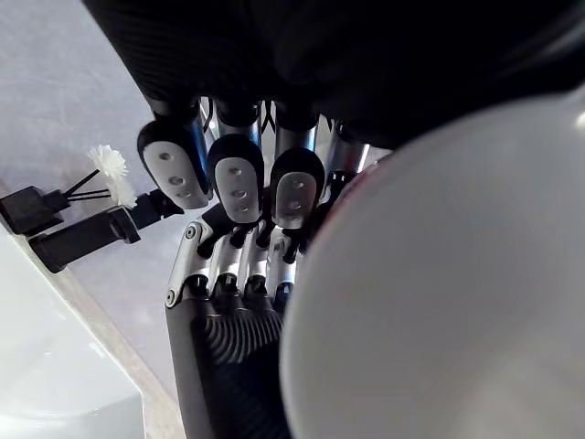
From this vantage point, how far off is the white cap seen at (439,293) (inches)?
2.5in.

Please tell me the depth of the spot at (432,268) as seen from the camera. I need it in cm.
6.3cm.

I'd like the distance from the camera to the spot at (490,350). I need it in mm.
65mm.

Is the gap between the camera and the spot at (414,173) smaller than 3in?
Yes.

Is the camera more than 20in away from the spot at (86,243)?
No.

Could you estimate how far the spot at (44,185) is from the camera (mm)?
335mm.

